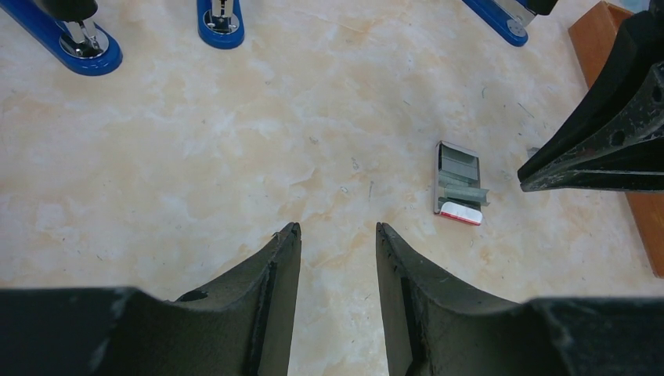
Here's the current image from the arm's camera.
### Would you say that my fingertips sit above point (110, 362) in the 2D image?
yes

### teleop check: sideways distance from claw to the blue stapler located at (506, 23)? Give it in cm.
right 20.7

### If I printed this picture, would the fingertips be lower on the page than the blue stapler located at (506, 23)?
yes

